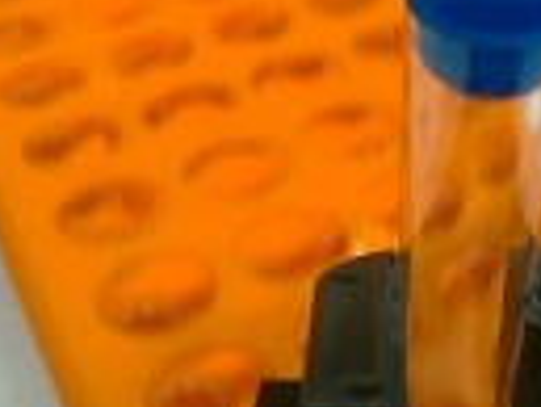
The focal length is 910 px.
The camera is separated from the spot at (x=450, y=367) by 7.8 centimeters.
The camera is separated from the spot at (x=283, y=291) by 13.8 centimeters.
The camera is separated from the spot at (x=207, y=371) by 12.8 centimeters.
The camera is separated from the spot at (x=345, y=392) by 7.8 centimeters.
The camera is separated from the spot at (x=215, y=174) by 16.5 centimeters.
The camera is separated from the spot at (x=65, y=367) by 13.2 centimeters.
